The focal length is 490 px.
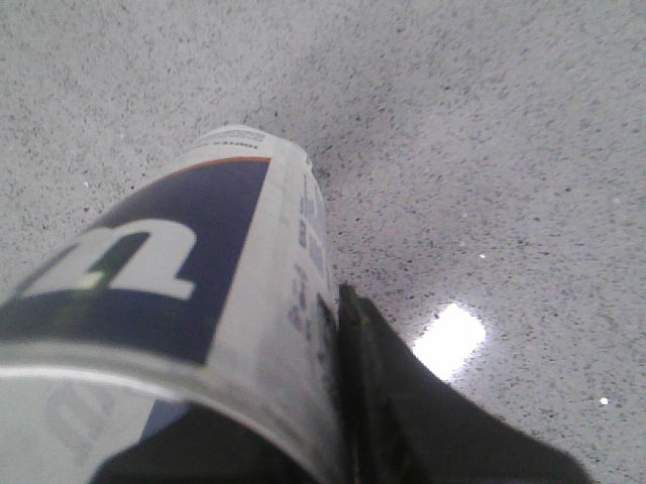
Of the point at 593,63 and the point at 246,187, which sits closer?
the point at 246,187

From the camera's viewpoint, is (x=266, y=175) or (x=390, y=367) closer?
(x=390, y=367)

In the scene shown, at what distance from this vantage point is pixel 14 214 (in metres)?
0.316

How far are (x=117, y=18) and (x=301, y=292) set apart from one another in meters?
0.308

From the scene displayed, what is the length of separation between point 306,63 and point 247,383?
0.923 feet

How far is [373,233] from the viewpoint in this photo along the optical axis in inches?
11.87

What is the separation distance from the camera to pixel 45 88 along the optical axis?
0.331 metres

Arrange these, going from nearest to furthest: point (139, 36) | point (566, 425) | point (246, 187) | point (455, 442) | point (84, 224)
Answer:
1. point (455, 442)
2. point (246, 187)
3. point (566, 425)
4. point (84, 224)
5. point (139, 36)

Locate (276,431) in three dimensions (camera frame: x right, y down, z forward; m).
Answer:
(-0.007, 0.030, 0.071)

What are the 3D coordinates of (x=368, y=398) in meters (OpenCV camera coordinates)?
(0.007, 0.030, 0.082)

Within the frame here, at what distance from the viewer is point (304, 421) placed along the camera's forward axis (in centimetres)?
7.9

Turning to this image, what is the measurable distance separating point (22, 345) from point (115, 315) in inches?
0.47

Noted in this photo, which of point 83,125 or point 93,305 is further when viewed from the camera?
point 83,125

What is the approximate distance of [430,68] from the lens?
319mm

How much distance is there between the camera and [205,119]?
0.321 metres

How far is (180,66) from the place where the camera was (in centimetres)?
32.9

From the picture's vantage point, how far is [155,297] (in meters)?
0.079

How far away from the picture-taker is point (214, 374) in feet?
0.234

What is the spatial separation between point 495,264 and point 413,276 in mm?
49

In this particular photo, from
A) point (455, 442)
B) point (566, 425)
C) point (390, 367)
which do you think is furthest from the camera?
point (566, 425)

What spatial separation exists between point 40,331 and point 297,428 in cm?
3.9

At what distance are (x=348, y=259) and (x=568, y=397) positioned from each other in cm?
14.5

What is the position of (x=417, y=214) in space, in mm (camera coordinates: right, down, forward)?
(57, -3, 302)
